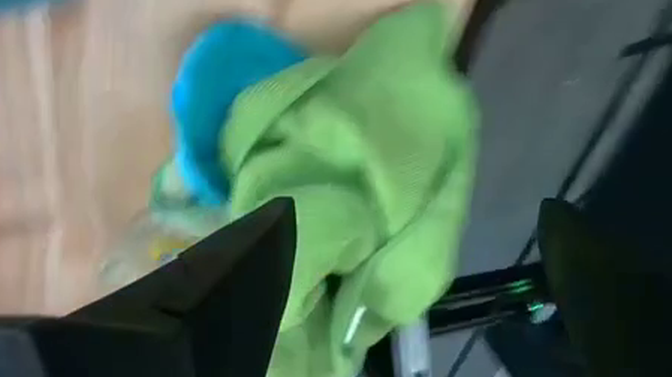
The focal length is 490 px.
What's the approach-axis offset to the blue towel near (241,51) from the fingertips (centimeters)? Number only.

16

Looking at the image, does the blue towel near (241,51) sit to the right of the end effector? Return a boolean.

false

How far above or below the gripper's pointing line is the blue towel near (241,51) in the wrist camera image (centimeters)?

up: 1

